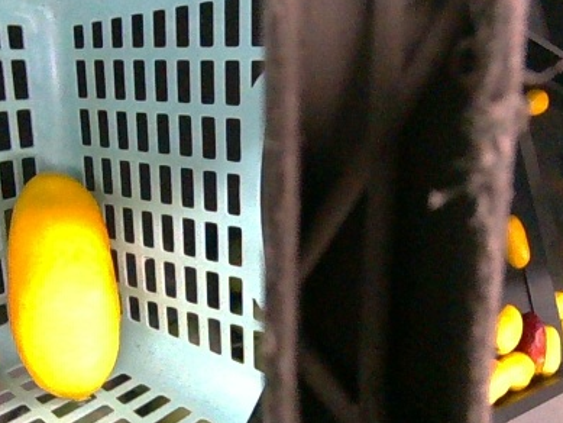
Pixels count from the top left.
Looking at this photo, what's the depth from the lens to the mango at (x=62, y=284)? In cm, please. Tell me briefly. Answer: Roughly 27.4 cm from the viewpoint.
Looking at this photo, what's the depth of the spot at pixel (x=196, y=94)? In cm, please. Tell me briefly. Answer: Roughly 26.8 cm from the viewpoint.
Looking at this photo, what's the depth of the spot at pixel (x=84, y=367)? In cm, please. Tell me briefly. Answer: Roughly 28.1 cm from the viewpoint.
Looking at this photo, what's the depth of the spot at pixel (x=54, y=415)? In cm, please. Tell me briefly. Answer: Roughly 28.3 cm from the viewpoint.
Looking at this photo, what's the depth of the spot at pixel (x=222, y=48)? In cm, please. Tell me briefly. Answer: Roughly 25.4 cm from the viewpoint.
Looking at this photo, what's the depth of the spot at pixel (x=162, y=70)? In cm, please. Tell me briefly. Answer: Roughly 27.5 cm from the viewpoint.
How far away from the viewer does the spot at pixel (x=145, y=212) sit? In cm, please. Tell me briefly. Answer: 30.5 cm or so.
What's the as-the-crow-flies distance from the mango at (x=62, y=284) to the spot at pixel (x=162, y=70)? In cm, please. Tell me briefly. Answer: Around 11.3 cm, point to point.
